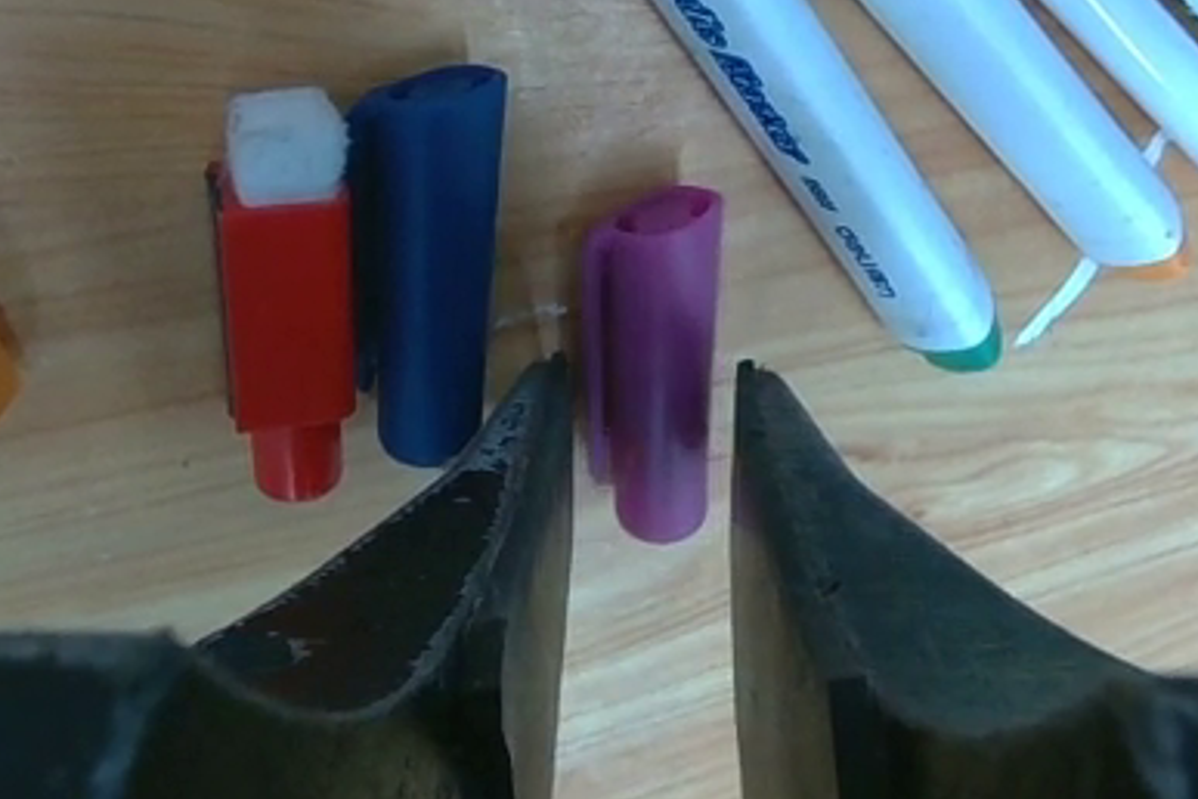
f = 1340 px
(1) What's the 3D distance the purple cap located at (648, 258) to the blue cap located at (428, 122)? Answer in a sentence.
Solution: A string stretched from the purple cap located at (648, 258) to the blue cap located at (428, 122) would measure 0.028 m.
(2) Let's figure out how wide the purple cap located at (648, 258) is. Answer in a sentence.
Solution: To grasp the purple cap located at (648, 258), the gripper must open about 0.014 m.
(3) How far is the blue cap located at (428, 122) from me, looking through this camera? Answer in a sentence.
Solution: From where the picture was taken, the blue cap located at (428, 122) is about 0.124 m away.
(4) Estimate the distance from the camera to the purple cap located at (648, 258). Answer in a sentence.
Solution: Along the camera's viewing axis, the purple cap located at (648, 258) is 0.138 m out.
